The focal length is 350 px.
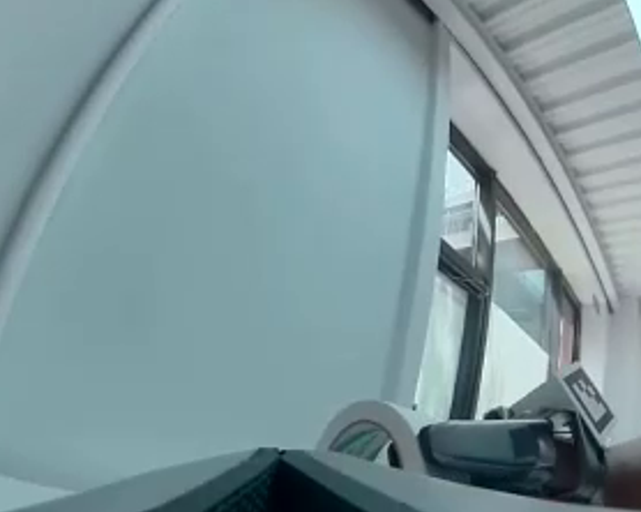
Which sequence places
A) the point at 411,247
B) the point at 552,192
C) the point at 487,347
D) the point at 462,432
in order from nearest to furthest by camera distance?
the point at 462,432, the point at 411,247, the point at 487,347, the point at 552,192

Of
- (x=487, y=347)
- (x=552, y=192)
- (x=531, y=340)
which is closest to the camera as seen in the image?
(x=487, y=347)

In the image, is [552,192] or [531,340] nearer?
[552,192]

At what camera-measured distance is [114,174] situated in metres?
0.546

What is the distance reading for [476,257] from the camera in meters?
2.014

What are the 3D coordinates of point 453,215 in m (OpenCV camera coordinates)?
(0.736, -0.227, 1.913)

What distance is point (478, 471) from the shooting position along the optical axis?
18.5 cm

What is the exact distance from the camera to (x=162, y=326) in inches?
22.19

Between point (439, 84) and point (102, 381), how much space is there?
4.978 feet

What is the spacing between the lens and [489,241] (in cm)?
205.6

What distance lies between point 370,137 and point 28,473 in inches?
44.34

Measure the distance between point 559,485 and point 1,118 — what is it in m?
0.837

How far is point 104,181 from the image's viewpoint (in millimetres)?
534

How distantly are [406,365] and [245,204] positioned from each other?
61.0cm

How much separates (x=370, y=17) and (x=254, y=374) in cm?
127.5

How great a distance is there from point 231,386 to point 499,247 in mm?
2217

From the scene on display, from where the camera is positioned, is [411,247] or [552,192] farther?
[552,192]

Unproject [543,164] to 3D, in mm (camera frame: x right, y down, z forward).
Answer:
(1486, -612, 2156)

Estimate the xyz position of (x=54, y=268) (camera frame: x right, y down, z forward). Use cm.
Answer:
(-42.2, 1.5, 46.0)

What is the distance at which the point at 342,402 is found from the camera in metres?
0.804

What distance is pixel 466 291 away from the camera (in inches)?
74.71

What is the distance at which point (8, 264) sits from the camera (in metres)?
0.401

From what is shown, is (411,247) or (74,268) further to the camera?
(411,247)
